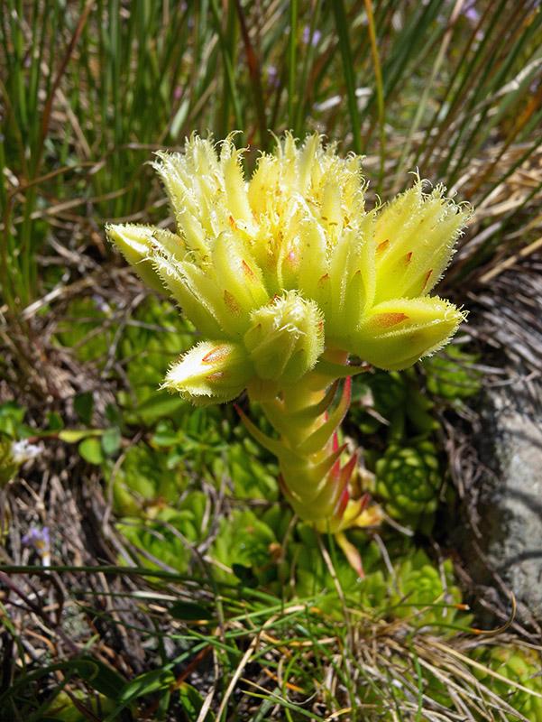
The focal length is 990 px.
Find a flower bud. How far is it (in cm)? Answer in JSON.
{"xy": [415, 242], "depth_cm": 20.1}
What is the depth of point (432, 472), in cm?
29.2
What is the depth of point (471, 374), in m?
0.301
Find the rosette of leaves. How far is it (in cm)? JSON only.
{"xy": [408, 481], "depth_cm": 28.8}
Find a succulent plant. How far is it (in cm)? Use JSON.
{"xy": [295, 293], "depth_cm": 20.1}
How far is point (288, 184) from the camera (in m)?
0.216
